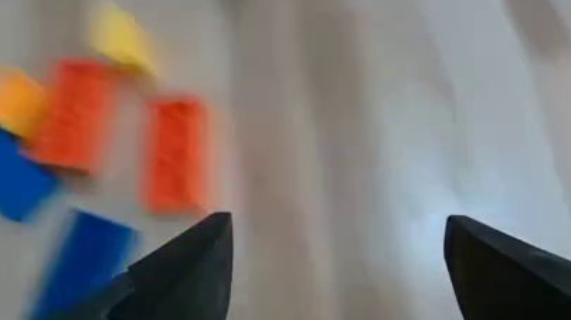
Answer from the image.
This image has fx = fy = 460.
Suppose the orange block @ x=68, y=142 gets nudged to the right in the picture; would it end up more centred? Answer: yes
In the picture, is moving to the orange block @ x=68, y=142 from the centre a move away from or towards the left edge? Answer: towards
